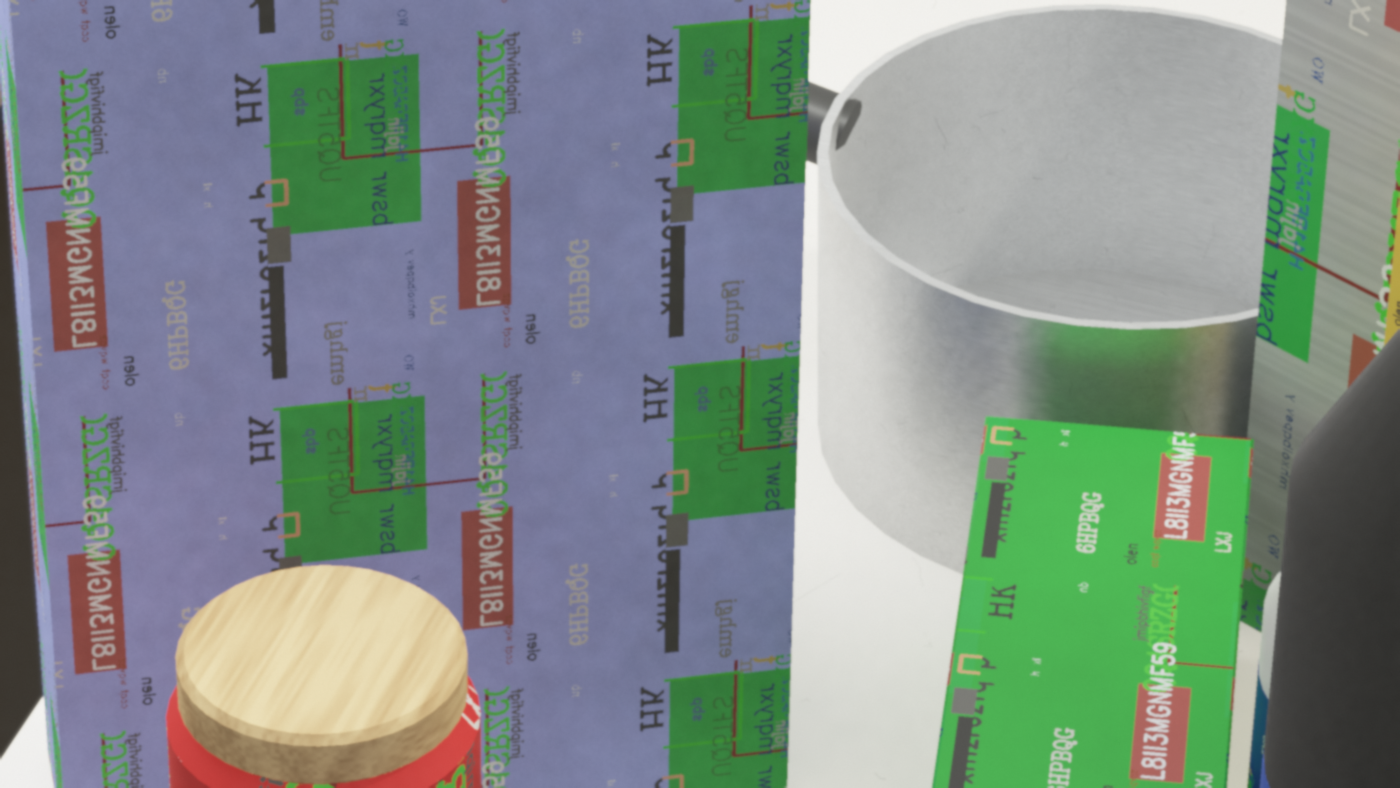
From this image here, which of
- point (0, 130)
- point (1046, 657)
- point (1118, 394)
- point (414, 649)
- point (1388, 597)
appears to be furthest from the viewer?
point (0, 130)

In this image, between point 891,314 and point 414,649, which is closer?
point 414,649

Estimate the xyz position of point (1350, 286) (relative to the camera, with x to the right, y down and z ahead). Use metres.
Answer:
(0.172, -0.028, 1.460)

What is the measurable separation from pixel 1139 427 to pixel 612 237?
21.1 cm

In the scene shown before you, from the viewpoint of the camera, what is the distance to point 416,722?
1.280 meters

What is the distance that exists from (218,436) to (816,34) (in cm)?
46.8

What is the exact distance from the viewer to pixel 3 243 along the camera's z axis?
3.390 meters

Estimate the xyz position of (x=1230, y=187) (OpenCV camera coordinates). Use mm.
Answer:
(159, -62, 1656)

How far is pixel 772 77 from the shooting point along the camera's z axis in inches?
53.28

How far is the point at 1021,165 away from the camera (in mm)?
1661

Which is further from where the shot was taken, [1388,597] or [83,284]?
[83,284]

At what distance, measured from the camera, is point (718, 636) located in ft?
4.759

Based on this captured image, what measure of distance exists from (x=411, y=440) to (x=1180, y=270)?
1.190 ft

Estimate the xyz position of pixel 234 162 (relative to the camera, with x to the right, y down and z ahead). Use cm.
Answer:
(-11.3, -5.6, 133.6)

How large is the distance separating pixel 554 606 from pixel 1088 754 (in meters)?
0.149

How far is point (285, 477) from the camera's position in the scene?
1393 mm

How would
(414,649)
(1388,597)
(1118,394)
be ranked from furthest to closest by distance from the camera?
(1118,394)
(414,649)
(1388,597)

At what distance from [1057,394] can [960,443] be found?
0.122ft

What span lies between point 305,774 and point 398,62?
177 mm

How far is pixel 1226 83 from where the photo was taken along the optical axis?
1.638m

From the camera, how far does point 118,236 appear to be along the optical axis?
134.1 centimetres

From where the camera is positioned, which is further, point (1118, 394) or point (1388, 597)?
point (1118, 394)

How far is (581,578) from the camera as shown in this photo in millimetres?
1430
